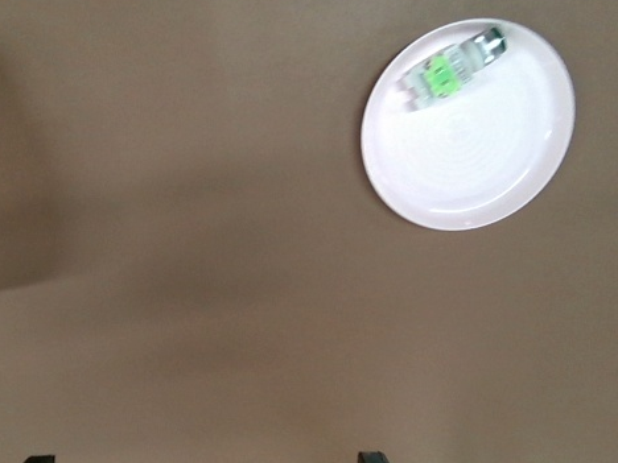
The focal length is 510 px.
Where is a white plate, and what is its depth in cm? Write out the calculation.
Location: (456, 164)
Endpoints: (399, 55), (537, 193)
Size in pixels = sqrt((537 - 399)^2 + (193 - 55)^2) = 195 px
Physical size ≈ 18.3 cm
Depth = focal length * physical size / size in pixels = 510 * 18.3 / 195 = 47.9 cm
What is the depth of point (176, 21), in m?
0.460
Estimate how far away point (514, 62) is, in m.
0.447
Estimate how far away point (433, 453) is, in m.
0.605
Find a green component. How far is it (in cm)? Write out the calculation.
Location: (441, 78)
Endpoints: (432, 59), (449, 94)
Size in pixels = sqrt((449 - 432)^2 + (94 - 59)^2) = 39 px
Physical size ≈ 3.4 cm
Depth = focal length * physical size / size in pixels = 510 * 3.4 / 39 = 44.5 cm
